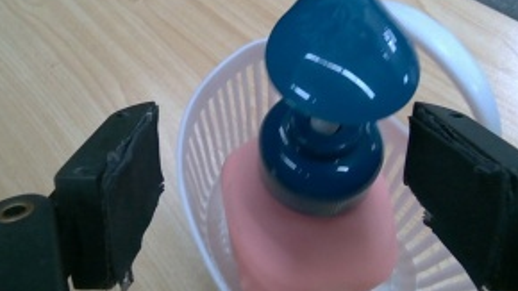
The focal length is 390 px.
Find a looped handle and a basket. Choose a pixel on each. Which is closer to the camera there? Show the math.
Looped handle: pixel (429, 36), depth: about 12.3 cm
Basket: pixel (429, 290), depth: about 20.8 cm
Depths: 12.3 < 20.8
Closer to the camera: looped handle
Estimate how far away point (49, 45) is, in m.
0.320
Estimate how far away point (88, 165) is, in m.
0.070
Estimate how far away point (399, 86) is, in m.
0.082
